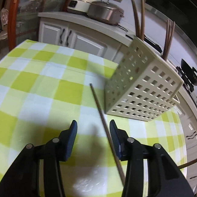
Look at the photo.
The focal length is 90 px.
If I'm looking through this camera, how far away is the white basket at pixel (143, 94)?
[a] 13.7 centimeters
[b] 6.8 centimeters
a

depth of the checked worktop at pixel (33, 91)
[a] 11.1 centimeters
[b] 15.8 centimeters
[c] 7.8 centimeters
b

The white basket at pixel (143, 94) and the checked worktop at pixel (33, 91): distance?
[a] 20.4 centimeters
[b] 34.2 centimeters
a

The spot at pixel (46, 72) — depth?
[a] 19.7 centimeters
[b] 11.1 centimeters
a

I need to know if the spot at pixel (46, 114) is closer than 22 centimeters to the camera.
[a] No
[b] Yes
b

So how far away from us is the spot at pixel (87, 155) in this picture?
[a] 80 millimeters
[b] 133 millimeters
b

